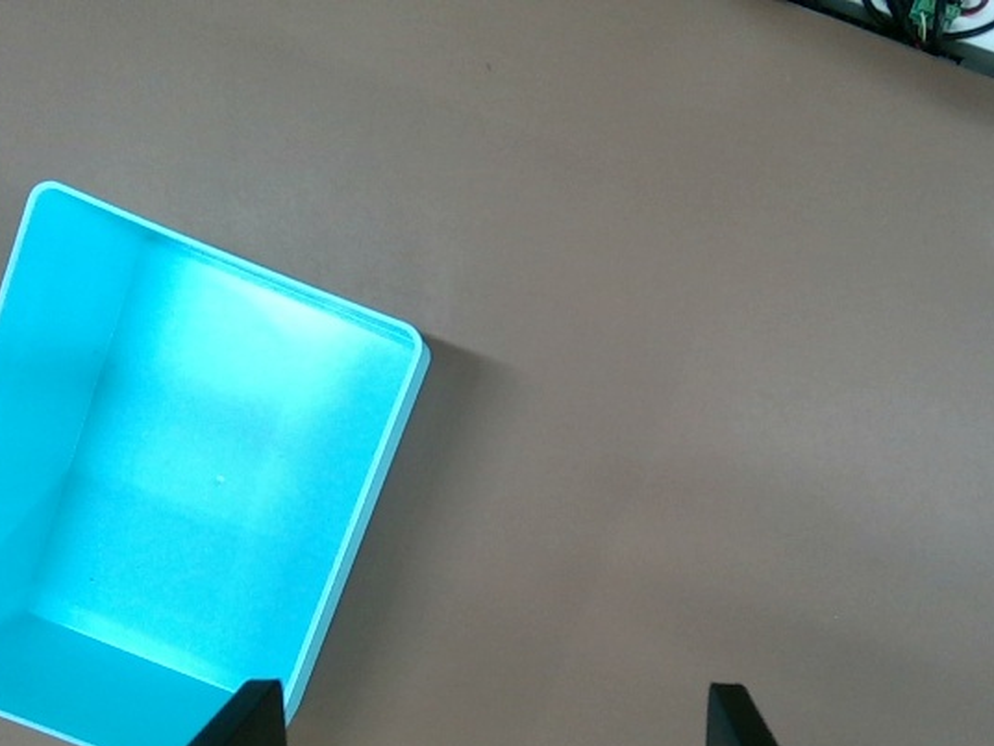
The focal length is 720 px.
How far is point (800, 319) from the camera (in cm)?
50.9
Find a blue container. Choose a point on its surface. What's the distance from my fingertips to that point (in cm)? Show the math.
Where the fingertips would meet: at (495, 723), depth ≈ 16.4 cm
Blue container: at (184, 421), depth ≈ 52.1 cm
Ahead = object depth - fingertip depth = 52.1 - 16.4 = 35.7 cm
Right of the fingertips ≈ -25.0 cm
Down from the fingertips ≈ -8.5 cm
Total distance = sqrt(ahead^2 + right^2 + down^2) = sqrt(35.7^2 + (-25.0)^2 + (-8.5)^2) = 44.4 cm
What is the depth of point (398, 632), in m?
0.538
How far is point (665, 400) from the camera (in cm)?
51.7
